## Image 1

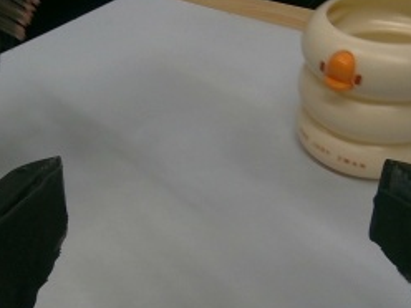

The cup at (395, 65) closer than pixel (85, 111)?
Yes

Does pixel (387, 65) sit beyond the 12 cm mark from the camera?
Yes

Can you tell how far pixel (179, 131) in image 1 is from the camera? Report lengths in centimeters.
Approximately 31.3 cm

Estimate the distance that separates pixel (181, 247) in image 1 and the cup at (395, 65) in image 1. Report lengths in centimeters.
Approximately 15.9 cm

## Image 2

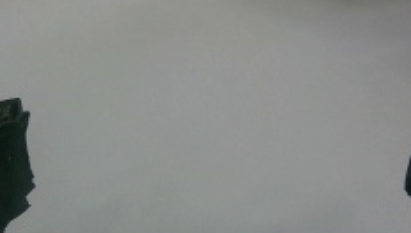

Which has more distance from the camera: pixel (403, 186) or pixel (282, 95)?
Pixel (282, 95)

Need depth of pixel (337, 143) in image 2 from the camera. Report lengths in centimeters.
Approximately 21.6 cm

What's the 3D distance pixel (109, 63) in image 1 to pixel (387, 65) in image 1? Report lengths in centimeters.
Approximately 30.9 cm

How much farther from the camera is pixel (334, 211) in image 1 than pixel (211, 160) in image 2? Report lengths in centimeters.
3.5 cm

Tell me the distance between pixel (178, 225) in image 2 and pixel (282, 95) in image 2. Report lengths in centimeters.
Approximately 11.0 cm

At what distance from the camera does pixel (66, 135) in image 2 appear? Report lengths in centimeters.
Approximately 21.2 cm

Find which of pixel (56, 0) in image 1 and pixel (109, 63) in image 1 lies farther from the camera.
Pixel (56, 0) in image 1

